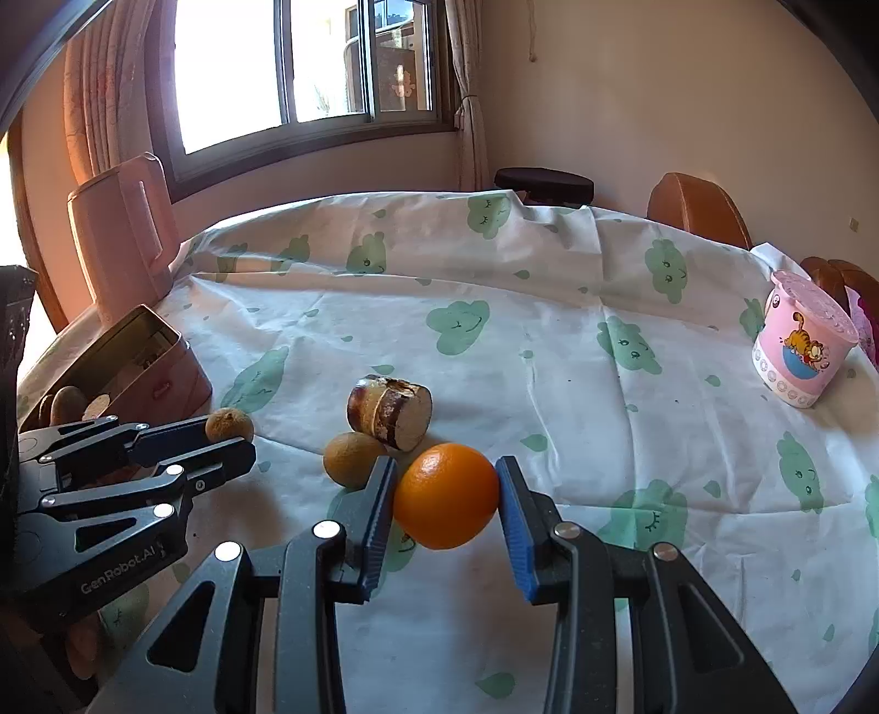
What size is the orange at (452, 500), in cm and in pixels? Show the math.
True size ≈ 3.2 cm
Edge pixels: (411, 464), (483, 528)
Apparent size = √((483 − 411)² + (528 − 464)²) = 96 px
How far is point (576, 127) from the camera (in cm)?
161.5
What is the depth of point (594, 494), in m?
0.138
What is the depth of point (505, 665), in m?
0.088
